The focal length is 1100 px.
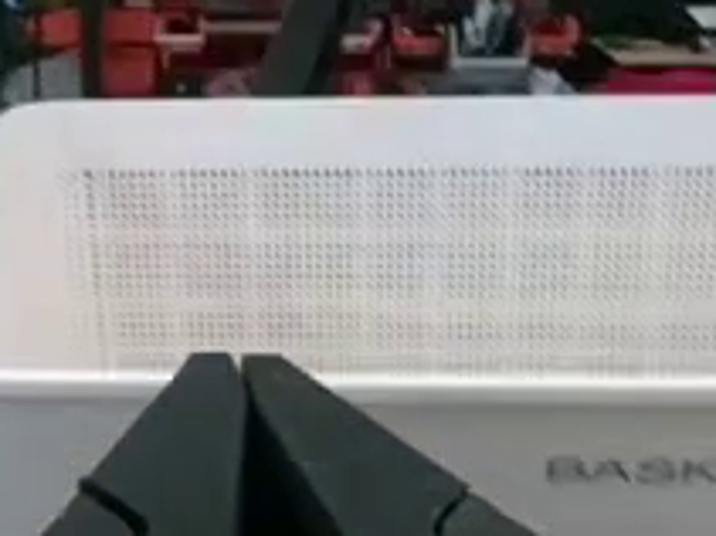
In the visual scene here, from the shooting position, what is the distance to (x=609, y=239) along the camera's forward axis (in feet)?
1.388

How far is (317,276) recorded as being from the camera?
1.361 feet

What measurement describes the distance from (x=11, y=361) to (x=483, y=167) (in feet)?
0.604

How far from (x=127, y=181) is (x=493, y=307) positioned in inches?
5.63

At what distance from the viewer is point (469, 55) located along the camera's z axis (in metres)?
2.111

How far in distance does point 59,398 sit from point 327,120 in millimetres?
281

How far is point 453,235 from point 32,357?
0.160 metres

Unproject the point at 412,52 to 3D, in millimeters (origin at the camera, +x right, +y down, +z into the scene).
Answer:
(94, -406, 2104)

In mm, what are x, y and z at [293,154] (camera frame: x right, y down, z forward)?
(-25, -42, 405)

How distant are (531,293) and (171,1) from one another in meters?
1.938

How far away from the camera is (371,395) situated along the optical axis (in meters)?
0.130

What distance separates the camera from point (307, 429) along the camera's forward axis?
0.085 m

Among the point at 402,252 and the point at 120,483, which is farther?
the point at 402,252

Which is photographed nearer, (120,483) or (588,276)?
(120,483)

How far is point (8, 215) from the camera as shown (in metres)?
0.335

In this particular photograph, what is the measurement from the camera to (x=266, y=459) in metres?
0.086

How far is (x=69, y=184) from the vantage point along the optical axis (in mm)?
390

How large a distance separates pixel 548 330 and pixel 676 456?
0.293 m

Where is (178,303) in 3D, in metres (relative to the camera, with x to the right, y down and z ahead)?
(-0.068, 0.013, 0.410)

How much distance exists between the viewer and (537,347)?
430 millimetres
